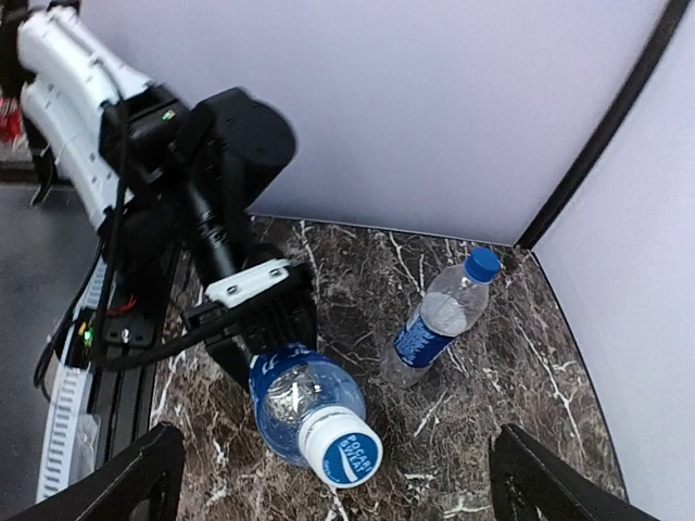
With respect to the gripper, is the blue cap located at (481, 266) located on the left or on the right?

right

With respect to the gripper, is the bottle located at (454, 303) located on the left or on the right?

right

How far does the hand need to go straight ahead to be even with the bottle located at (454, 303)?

around 9.0 inches

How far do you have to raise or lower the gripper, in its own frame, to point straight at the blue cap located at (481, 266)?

down: 2.0 inches

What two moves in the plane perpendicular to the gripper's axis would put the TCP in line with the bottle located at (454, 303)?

right: 4.3 inches, down: 3.8 inches

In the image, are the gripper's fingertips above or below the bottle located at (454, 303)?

below

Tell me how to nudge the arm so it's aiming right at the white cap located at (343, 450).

right: 0.1 inches, down: 1.5 inches

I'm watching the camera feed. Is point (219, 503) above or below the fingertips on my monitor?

below

